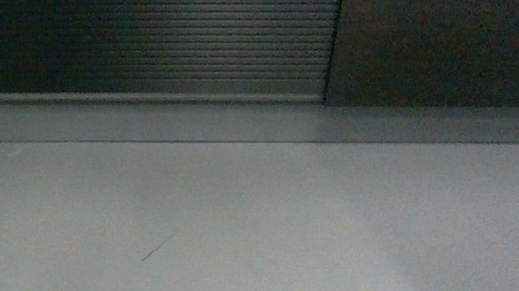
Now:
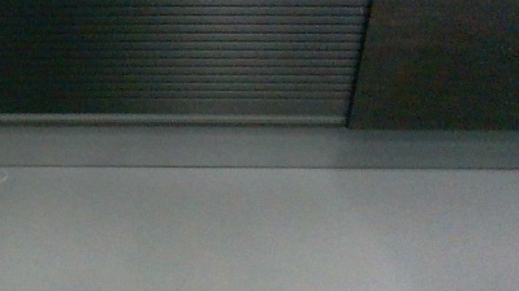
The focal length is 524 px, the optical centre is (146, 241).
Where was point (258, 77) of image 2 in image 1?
[245, 59]
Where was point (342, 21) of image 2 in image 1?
[317, 9]
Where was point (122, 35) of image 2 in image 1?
[124, 22]
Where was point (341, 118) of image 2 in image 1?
[318, 96]
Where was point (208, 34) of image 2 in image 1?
[200, 21]
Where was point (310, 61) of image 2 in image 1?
[290, 45]
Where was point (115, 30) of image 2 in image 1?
[117, 17]
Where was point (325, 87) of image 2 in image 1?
[305, 68]
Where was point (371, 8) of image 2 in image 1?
out of view
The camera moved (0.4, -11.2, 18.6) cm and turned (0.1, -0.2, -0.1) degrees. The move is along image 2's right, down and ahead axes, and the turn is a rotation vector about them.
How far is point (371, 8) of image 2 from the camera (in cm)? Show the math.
Match in image 1: out of view, so can't triangulate
Depth ≈ 137.2 cm
